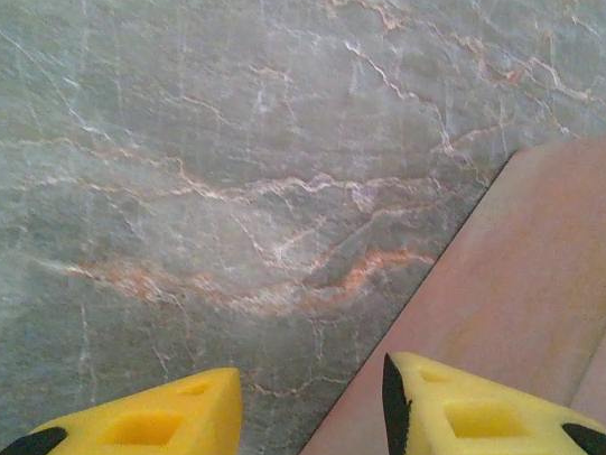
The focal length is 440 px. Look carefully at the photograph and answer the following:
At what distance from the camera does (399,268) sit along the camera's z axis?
0.166m

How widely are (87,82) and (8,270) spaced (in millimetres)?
54

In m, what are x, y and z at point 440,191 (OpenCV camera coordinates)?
(0.055, -0.015, 0.176)

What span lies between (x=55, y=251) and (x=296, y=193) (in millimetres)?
73

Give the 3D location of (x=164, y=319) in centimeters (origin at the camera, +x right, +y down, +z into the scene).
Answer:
(-4.0, 2.7, 12.9)

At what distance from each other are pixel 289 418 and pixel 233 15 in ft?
0.433

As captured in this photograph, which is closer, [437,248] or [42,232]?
[42,232]

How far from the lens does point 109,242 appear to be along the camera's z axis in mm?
122

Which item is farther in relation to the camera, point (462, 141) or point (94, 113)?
point (462, 141)

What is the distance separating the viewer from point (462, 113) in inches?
7.16

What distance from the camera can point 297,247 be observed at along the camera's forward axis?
0.148m

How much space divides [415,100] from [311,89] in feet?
0.149

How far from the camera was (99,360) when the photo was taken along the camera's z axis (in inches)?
4.77

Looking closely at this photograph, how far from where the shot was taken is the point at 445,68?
7.01 inches

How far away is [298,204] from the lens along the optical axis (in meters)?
0.148

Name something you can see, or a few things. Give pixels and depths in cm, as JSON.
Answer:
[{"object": "tin", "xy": [535, 282], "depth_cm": 12.2}]

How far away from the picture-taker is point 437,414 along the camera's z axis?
0.216 ft

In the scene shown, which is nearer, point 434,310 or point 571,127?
point 434,310
